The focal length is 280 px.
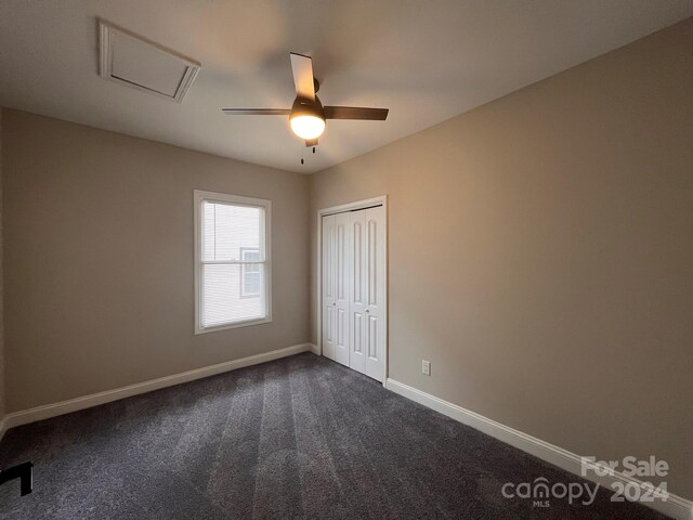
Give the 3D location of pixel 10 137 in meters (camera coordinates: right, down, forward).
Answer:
(-2.94, -1.07, 2.43)

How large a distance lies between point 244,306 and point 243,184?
165 centimetres

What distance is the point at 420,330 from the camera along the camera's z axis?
2.86m

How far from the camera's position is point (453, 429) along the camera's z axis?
7.88ft

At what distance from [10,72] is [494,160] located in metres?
3.64

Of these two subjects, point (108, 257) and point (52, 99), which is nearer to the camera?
point (52, 99)

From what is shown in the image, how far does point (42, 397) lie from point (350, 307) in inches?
123

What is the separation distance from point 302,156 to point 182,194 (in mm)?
1524

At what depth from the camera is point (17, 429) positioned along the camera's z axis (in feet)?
7.84

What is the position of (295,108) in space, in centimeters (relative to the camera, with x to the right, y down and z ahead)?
(-34, -99, 182)

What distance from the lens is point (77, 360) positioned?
2.70 m

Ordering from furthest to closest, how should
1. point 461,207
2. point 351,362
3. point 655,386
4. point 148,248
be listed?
point 351,362 → point 148,248 → point 461,207 → point 655,386

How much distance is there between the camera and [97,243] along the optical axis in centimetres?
281

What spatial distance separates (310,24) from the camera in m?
1.58

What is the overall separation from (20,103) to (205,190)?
61.5 inches

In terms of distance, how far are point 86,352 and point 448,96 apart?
162 inches

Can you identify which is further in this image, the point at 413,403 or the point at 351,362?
the point at 351,362

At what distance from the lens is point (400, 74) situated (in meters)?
2.01

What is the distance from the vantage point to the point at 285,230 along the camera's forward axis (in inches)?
165

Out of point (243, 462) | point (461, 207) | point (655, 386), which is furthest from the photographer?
point (461, 207)

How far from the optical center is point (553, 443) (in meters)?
2.00

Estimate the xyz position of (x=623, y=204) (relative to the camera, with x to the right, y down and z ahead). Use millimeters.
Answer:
(1724, -347, 1734)

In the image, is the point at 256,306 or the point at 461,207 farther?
the point at 256,306
